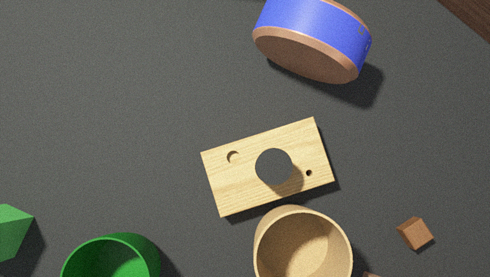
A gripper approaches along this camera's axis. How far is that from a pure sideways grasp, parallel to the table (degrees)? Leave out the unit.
85
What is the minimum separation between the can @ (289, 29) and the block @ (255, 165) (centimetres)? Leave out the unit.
3.2
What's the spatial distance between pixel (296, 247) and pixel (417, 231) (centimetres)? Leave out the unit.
9.5
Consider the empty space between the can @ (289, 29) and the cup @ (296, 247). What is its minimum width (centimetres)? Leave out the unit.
9.9
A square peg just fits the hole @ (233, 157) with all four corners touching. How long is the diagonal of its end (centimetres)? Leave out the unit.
1.1
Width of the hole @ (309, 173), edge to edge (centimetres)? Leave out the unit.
0.5
